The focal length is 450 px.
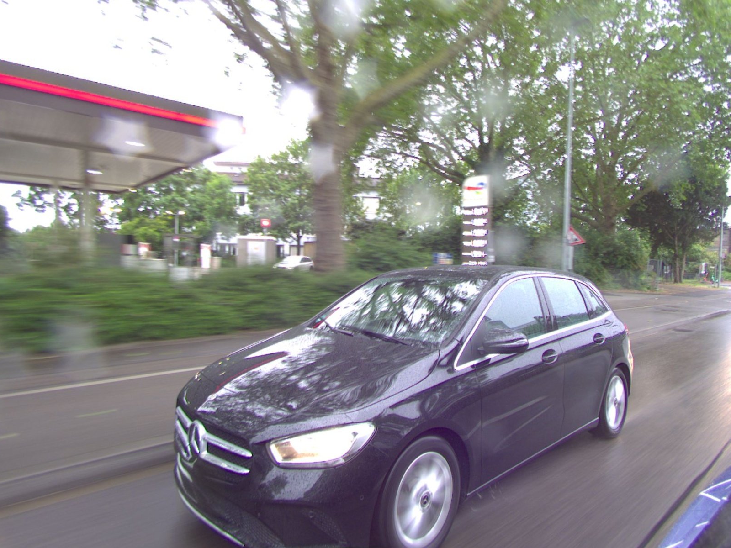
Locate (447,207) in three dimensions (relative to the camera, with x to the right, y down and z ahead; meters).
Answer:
(7.21, -5.64, 40.03)

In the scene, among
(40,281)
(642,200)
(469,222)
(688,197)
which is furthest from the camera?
(688,197)

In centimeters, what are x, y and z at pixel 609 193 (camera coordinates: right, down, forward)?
(1722, -547, 3256)

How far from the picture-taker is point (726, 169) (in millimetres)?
34592

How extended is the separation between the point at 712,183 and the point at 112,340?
1721 inches

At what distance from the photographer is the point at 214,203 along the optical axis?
134ft

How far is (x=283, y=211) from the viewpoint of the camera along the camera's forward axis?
146ft

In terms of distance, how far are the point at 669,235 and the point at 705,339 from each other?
36.4m

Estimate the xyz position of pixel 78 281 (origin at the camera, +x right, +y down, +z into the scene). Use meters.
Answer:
(-4.39, 0.12, 6.80)

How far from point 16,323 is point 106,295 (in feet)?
4.42

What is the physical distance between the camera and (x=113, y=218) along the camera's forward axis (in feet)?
161

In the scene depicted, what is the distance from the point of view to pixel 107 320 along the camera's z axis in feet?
22.1

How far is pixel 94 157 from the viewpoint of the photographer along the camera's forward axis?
17.6 meters

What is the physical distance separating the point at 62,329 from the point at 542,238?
29.2 metres

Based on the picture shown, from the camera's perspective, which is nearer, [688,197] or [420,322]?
[420,322]

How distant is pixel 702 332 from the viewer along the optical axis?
11.3 metres

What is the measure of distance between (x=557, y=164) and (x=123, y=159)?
1164 inches

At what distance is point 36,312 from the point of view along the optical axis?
637 centimetres

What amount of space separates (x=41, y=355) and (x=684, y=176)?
145 ft

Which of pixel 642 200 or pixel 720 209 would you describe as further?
pixel 720 209

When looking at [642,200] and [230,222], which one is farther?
[230,222]

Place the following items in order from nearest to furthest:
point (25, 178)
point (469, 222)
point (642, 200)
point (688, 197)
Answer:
point (469, 222), point (25, 178), point (642, 200), point (688, 197)

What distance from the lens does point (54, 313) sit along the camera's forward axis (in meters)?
6.38
